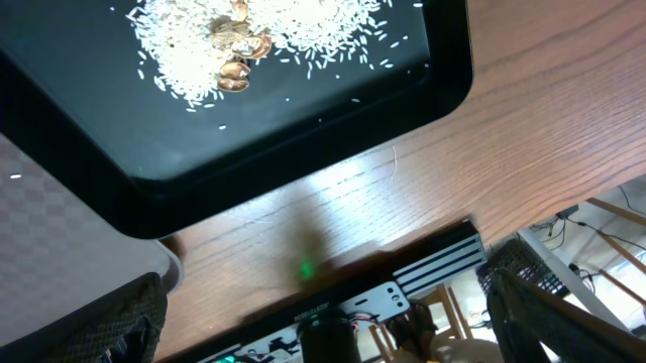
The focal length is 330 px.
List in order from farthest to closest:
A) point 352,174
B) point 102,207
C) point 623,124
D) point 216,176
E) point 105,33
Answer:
point 623,124, point 352,174, point 216,176, point 102,207, point 105,33

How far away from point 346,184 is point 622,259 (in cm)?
246.3

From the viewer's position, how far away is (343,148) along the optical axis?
23.8cm

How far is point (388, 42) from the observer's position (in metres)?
0.23

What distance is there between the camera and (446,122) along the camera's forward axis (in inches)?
11.02

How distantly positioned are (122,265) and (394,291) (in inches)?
10.77

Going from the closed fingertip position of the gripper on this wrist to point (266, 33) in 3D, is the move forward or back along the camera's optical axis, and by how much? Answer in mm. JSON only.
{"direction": "forward", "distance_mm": 114}

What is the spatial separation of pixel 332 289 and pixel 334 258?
0.05 meters

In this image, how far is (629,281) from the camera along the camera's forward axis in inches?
81.05

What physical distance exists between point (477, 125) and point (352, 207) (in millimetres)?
135

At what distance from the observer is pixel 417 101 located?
24.5 cm

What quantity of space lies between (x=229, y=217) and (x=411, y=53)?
205 millimetres

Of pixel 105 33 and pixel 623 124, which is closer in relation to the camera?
pixel 105 33

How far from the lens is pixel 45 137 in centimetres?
20.4

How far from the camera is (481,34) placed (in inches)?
9.41

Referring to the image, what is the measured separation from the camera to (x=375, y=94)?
0.821 feet

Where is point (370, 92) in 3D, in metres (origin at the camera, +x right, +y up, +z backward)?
(0.039, 0.067, -0.249)

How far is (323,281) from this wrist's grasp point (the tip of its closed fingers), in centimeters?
30.1

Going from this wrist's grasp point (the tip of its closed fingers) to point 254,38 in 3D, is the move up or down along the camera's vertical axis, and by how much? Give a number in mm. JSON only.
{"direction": "up", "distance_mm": 125}

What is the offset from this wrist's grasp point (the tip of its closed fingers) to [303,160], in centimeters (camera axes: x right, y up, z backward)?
(-1.2, 4.9, -15.0)

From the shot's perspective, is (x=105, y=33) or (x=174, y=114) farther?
(x=174, y=114)

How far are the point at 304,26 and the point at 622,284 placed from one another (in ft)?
8.81

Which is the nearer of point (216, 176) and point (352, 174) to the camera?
point (216, 176)

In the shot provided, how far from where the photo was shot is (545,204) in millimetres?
371

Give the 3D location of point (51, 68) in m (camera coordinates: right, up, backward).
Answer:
(-0.168, 0.070, -0.203)

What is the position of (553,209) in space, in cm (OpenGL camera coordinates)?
(27.3, -3.4, -37.9)

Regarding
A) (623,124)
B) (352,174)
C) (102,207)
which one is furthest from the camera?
(623,124)
